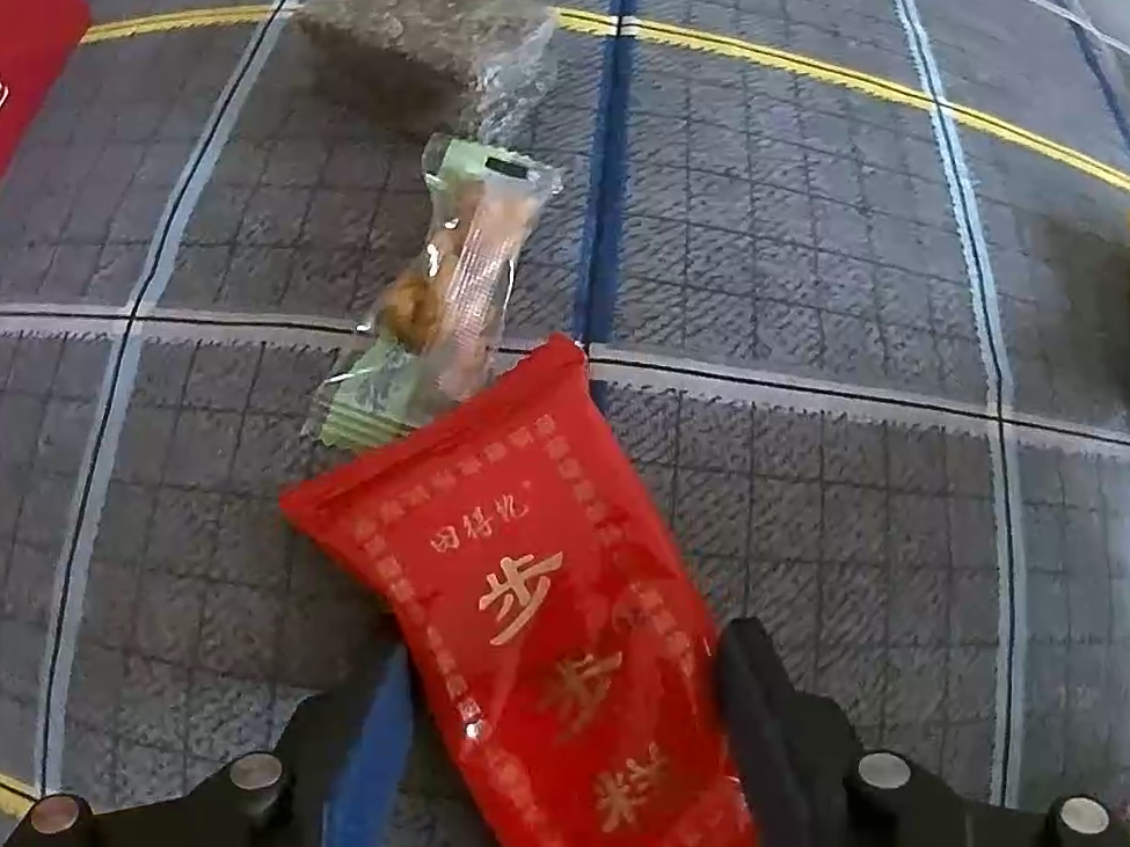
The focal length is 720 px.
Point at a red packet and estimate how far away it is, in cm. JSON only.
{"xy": [540, 637], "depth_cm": 11.5}
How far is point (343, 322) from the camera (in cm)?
14.3
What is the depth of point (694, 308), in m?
0.151
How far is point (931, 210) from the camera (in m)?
0.170
